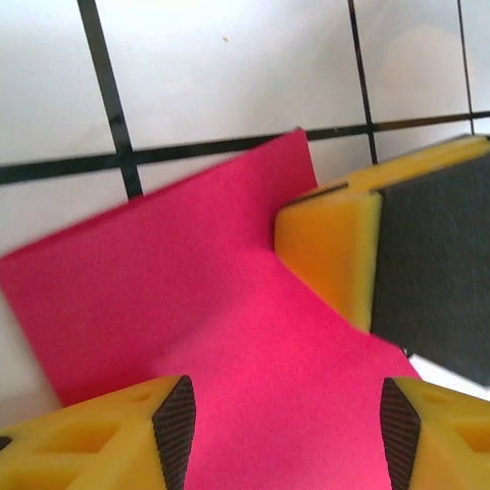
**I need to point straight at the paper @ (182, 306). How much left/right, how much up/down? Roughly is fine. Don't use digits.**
Left by three centimetres and up by one centimetre.

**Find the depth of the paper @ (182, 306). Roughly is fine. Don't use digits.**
Ten centimetres.

